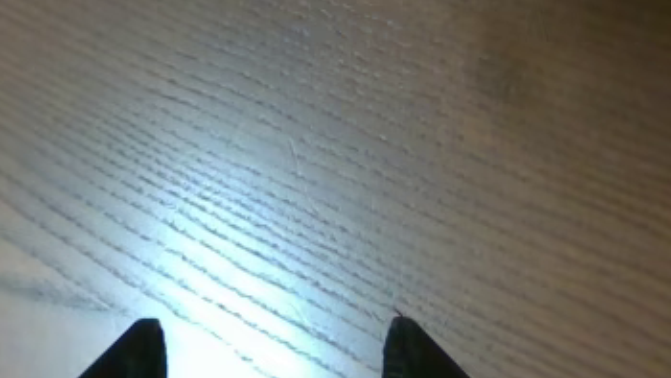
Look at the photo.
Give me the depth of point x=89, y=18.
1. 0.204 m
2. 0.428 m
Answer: 1.
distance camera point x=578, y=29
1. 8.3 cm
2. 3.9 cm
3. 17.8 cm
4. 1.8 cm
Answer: 3.
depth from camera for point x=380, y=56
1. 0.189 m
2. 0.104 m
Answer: 1.
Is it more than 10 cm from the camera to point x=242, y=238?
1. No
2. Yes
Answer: 2.
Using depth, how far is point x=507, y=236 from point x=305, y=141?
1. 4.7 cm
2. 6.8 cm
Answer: 2.
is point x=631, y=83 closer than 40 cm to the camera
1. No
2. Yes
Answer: 2.
